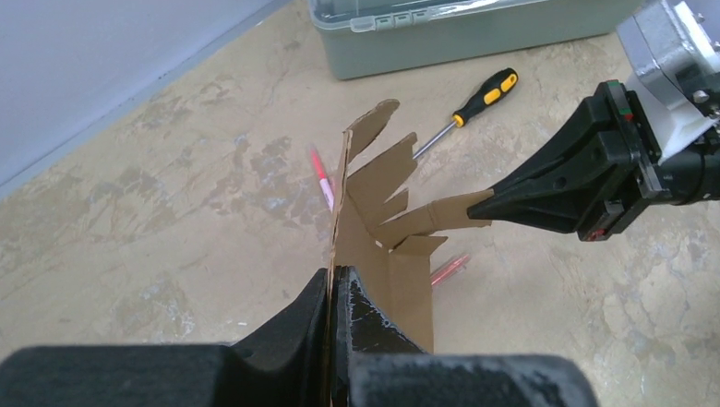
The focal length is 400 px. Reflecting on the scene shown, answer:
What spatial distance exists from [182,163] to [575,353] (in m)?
0.49

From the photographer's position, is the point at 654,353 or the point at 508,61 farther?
the point at 508,61

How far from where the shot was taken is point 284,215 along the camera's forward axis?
0.46m

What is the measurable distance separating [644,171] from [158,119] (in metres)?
0.53

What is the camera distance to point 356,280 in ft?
0.43

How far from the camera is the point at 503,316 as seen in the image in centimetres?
40.7

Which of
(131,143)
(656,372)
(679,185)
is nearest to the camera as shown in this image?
(679,185)

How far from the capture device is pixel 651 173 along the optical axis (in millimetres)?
221

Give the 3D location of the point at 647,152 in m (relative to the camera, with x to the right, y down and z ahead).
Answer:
(0.165, -0.029, 0.226)

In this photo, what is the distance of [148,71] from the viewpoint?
542 mm

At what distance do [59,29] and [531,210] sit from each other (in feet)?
1.73

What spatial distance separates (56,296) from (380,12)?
46.9 centimetres

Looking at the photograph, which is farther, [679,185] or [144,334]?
[144,334]

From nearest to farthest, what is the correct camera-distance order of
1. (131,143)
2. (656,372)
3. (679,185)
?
(679,185)
(656,372)
(131,143)

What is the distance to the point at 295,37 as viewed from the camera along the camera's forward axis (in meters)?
0.56

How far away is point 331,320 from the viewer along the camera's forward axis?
115 mm

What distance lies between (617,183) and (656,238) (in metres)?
0.26

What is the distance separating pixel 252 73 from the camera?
540mm

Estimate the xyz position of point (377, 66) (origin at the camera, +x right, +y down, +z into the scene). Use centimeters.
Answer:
(2.2, -17.4, 50.7)

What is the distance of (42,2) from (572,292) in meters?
0.64

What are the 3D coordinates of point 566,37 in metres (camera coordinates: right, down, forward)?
(0.276, -0.222, 0.529)

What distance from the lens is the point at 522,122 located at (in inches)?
19.53
